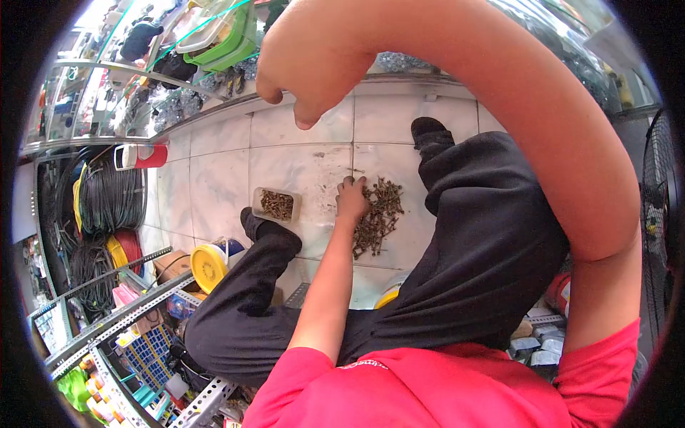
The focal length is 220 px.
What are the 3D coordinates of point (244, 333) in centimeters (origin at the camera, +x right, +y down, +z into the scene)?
(-20.9, 23.1, 35.6)

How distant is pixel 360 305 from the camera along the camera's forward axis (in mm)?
748

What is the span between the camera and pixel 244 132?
75.2 cm

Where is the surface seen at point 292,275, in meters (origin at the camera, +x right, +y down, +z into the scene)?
(-0.220, 0.226, 0.811)

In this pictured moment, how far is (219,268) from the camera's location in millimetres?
652

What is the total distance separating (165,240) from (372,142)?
137.3cm

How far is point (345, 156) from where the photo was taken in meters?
0.677

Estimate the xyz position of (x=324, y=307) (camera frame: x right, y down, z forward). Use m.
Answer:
(-0.043, 0.158, 0.360)

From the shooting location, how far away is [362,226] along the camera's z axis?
0.689 m

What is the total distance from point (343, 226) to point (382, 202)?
20.5cm

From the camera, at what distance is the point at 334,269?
426 millimetres

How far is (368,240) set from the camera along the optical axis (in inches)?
27.56

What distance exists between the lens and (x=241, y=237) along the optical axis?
2.639 ft

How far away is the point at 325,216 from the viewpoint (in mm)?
720

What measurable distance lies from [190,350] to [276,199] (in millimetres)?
532

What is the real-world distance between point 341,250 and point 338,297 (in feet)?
0.364

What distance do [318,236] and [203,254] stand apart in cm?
43.9

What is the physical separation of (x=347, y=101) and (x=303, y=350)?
0.693 metres
